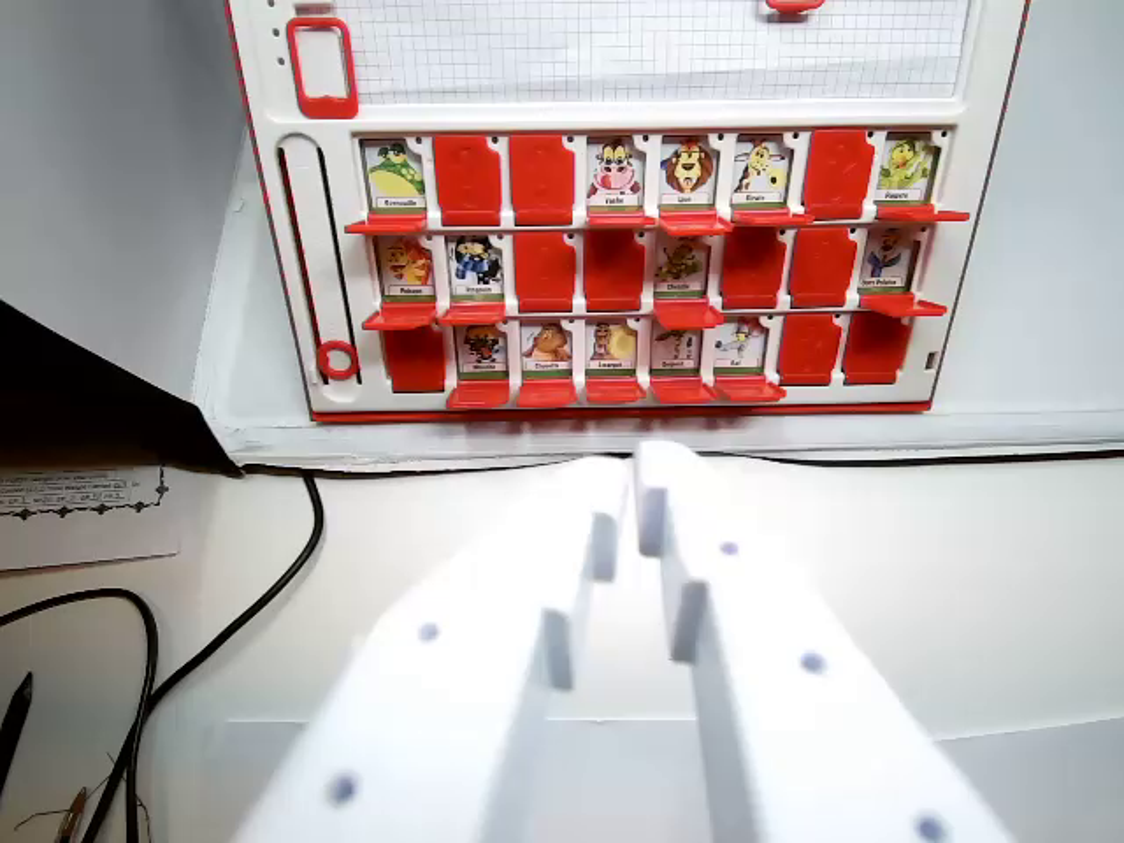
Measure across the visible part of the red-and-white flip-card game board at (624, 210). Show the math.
Actual size ≈ 30.9 cm
Edges: (269, 210), (980, 210)
Size in the image = 980 - 269 = 711 px
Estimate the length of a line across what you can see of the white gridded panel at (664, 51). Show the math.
Actual size ≈ 24.4 cm
Edges: (353, 51), (959, 51)
Size in the image = 959 - 353 = 606 px
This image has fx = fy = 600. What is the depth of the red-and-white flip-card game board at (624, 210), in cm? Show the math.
Distance from the camera = focal length · actual size / size in the image = 600 · 30.9 / 711 = 26.1 cm
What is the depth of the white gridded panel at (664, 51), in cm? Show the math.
Distance from the camera = focal length · actual size / size in the image = 600 · 24.4 / 606 = 24.2 cm
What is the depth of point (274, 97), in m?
0.246
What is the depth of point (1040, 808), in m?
0.251
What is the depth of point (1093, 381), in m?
0.318
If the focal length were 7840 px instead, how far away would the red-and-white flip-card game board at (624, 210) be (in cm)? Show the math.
Distance from the camera = focal length · actual size / size in the image = 7840 · 30.9 / 711 = 340.7 cm
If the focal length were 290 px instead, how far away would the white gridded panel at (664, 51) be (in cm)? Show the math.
Distance from the camera = focal length · actual size / size in the image = 290 · 24.4 / 606 = 11.7 cm
